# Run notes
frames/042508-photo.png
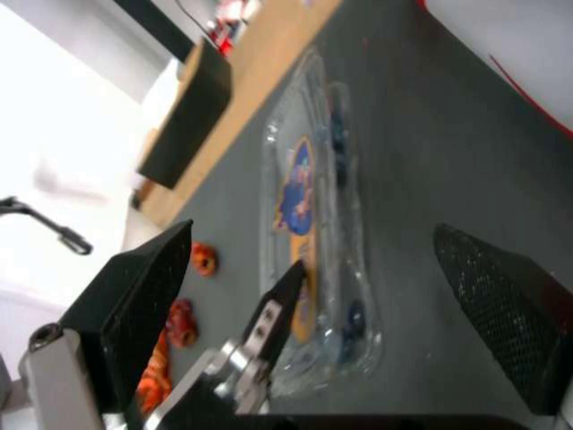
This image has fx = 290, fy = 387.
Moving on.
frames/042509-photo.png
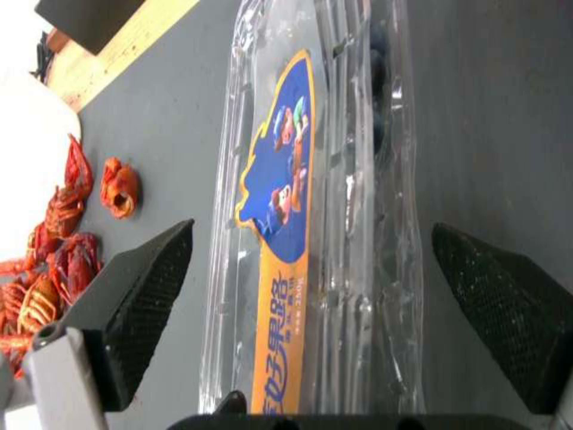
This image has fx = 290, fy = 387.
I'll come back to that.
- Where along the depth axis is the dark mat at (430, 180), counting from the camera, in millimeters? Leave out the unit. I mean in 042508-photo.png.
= 209
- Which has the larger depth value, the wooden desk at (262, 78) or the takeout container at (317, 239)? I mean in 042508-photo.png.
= wooden desk
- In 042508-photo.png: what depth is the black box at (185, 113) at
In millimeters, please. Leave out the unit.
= 539
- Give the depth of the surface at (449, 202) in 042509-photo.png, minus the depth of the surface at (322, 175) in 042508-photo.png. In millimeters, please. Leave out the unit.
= -105
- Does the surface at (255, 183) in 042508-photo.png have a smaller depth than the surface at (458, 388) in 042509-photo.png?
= no
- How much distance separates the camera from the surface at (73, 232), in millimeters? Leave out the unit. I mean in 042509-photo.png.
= 333
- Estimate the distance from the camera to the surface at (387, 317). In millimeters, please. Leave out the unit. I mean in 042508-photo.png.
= 203
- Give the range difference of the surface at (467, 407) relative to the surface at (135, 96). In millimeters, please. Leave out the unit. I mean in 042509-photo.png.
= -226
